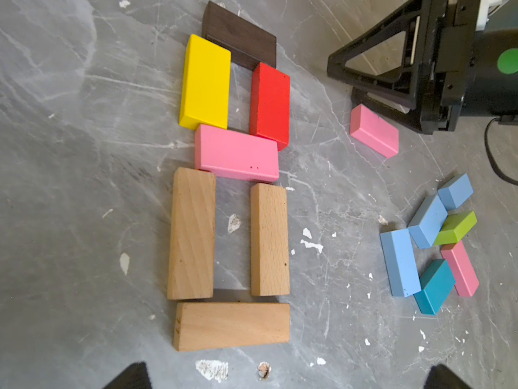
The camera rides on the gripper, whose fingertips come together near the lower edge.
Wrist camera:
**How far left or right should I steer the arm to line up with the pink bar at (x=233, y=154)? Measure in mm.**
left by 34 millimeters

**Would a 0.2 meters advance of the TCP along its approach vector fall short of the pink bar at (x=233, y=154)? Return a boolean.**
false

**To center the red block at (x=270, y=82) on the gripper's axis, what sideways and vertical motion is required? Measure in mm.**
left by 10 millimeters, then up by 75 millimeters

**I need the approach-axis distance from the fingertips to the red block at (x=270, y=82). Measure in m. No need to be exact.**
about 0.19 meters

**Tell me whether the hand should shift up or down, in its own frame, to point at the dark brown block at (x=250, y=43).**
up

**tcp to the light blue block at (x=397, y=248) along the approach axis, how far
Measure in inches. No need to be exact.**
about 7 inches

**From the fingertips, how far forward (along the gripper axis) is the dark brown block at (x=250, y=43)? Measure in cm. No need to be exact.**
about 20 centimeters

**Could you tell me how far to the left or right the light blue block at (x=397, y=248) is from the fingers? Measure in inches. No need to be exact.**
right by 4 inches

